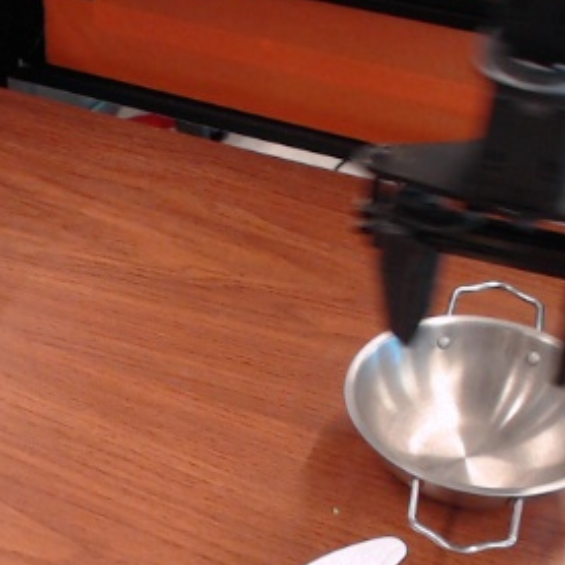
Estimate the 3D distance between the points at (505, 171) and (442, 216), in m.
0.035
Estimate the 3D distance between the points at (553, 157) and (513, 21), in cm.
4.1
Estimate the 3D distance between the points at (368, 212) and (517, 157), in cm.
5.7
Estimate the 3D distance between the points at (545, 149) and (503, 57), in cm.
3.0
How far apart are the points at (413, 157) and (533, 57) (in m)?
0.057
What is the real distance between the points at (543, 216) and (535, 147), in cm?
2.3
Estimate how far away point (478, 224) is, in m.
0.391
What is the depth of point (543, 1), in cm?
32.4
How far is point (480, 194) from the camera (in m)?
0.371
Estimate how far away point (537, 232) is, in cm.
38.6
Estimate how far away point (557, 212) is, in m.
0.363
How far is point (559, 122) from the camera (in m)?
0.344
